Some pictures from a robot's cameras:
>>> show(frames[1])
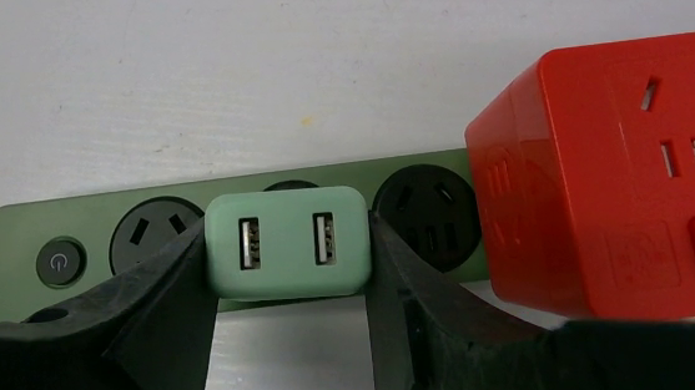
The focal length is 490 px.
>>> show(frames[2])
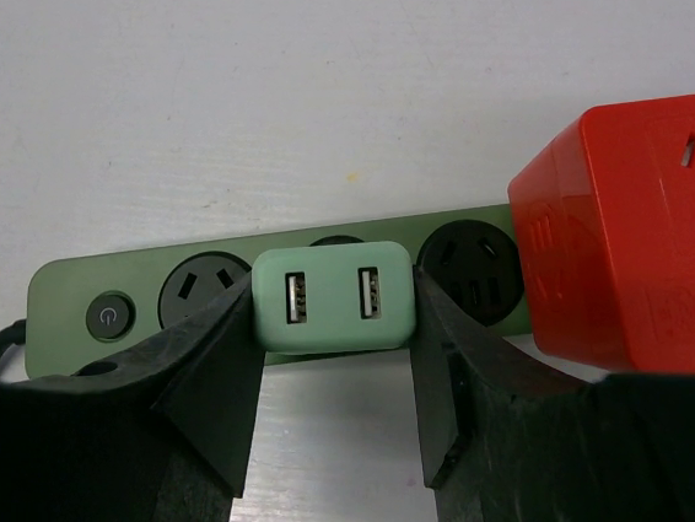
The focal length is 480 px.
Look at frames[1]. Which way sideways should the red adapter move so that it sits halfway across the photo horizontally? Left.
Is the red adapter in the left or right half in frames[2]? Right.
